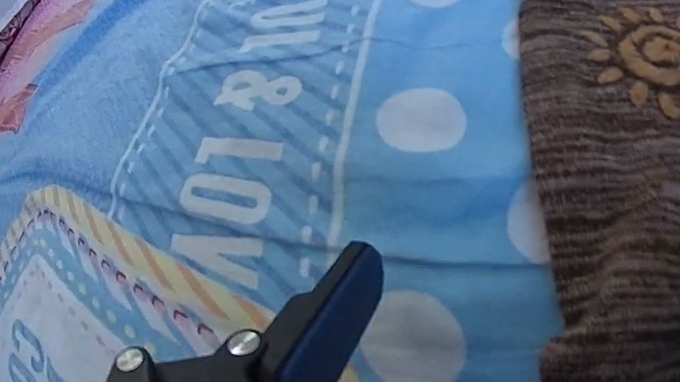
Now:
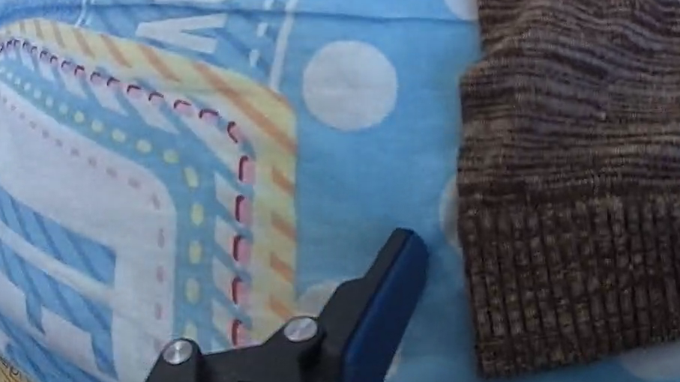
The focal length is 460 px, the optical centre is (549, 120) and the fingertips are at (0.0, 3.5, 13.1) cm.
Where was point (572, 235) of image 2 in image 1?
out of view
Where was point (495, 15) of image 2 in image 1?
[571, 265]
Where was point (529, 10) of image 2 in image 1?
[614, 275]
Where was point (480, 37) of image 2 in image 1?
[556, 291]
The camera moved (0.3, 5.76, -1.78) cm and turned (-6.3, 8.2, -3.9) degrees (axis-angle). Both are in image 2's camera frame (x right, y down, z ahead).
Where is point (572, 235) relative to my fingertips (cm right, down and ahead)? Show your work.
In image 1: out of view, so can't triangulate
Estimated depth ≈ 11.5 cm
Right of the camera = (x - centre x) * depth / focal length = (572 - 549) * 11.5 / 460 = 0.6 cm
Down from the camera = (y - centre y) * depth / focal length = (235 - 120) * 11.5 / 460 = 2.9 cm
From the fingertips = (right, down, depth) - fingertips = (0.6, 2.9, 11.5) - (0.0, 3.5, 13.1) = (0.6, -0.6, -1.6) cm
If I closed now, would that point be between the fingertips? yes
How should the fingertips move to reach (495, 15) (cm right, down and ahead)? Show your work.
In image 1: (571, 265)
Lens distortion: small
Without the rotation = (571, 265) rotated by (6.3, -8.2, 3.9) degrees = (497, 210)
Shift in y = 210 - 15 = 195 px
Pixels from centre = 210 - 120 = 90 px
Depth = (focal length * move down - pixels from centre * move ahead) / shift = (460 * 5.76 - 90 * (-1.78)) / 195 = (2649.6 - (-160.2)) / 195 = 2809.8 / 195 = 14.4 cm
Right of the camera = (x - centre x) * depth / focal length = (495 - 549) * 14.4 / 460 = -1.7 cm
Down from the camera = (y - centre y) * depth / focal length = (15 - 120) * 14.4 / 460 = -3.3 cm
From the fingertips = (right, down, depth) - fingertips = (-1.7, -3.3, 14.4) - (0.0, 3.5, 13.1) = (-1.7, -6.8, 1.3) cm
If I closed now, would that point be between the fingertips? no
